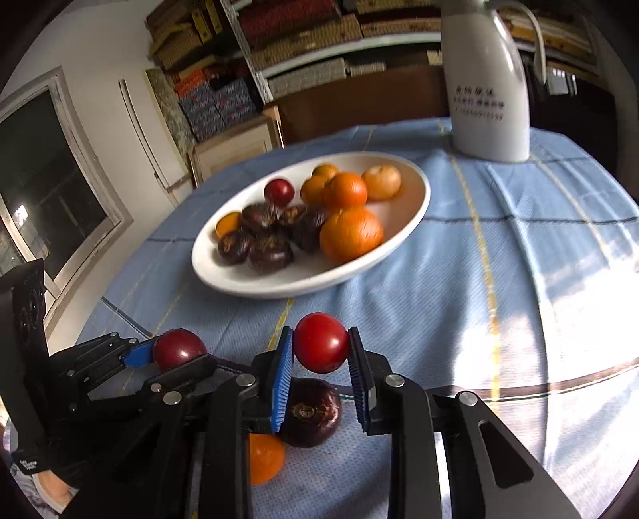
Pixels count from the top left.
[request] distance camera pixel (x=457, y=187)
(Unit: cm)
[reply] 24.4 cm.
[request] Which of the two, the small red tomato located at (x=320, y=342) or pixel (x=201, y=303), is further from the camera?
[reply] Pixel (x=201, y=303).
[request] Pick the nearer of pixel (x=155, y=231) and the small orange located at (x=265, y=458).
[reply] The small orange located at (x=265, y=458).
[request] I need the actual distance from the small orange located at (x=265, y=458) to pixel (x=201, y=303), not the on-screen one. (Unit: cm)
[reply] 18.2 cm.
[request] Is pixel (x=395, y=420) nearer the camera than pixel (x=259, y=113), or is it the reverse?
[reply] Pixel (x=395, y=420).
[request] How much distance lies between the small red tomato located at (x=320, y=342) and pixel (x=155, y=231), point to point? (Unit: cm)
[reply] 53.9 cm.
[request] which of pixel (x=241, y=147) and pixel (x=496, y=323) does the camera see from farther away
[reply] Pixel (x=241, y=147).
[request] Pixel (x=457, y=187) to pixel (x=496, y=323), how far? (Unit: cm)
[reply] 18.2 cm.
